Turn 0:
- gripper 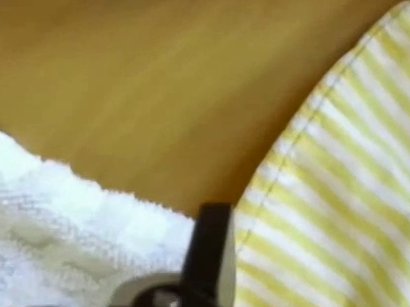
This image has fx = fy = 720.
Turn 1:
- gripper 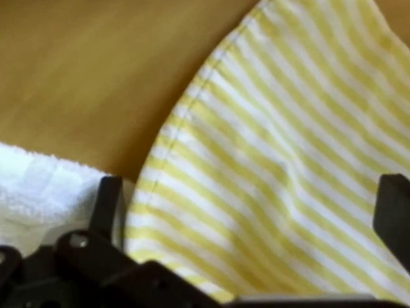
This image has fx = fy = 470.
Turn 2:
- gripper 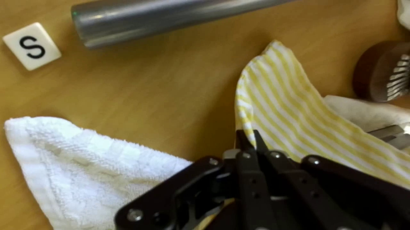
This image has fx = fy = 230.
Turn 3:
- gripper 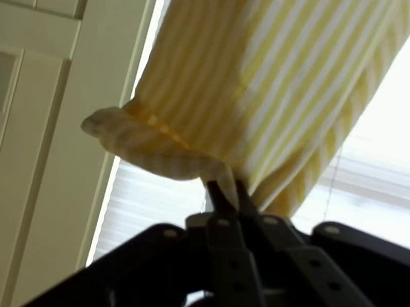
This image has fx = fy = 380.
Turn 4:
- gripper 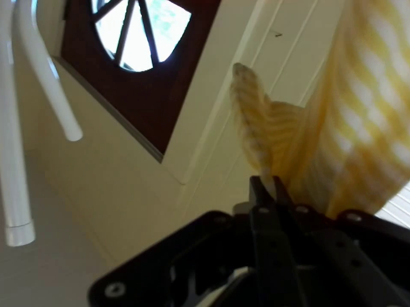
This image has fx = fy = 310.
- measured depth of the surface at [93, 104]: 134.4 centimetres
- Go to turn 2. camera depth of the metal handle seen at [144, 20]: 11.5 centimetres
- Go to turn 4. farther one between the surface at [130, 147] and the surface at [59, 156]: the surface at [59, 156]
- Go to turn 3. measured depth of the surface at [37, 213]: 74.1 centimetres
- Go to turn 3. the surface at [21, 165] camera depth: 74.1 centimetres
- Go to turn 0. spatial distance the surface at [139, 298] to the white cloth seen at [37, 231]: 7.8 centimetres
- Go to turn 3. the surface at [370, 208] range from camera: 76.6 centimetres
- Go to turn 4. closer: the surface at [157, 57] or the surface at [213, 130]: the surface at [213, 130]
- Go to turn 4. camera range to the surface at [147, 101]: 121.4 centimetres
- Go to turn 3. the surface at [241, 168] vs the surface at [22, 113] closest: the surface at [241, 168]
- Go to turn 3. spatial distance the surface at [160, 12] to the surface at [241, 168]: 65.9 centimetres
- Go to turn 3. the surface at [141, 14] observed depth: 74.8 centimetres
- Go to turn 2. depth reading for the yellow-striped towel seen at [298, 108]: 18.8 centimetres
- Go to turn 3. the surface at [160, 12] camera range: 75.7 centimetres
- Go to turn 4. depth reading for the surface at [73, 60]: 148.0 centimetres
